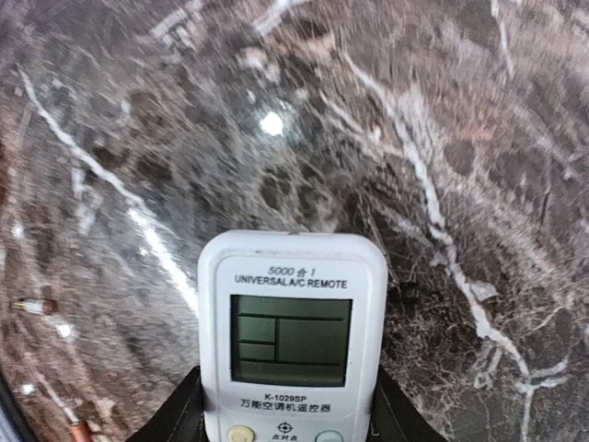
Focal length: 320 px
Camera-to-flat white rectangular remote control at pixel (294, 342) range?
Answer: 7.7 centimeters
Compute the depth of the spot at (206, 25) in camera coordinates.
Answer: 15.6 centimeters
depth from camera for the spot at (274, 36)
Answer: 14.6 centimeters
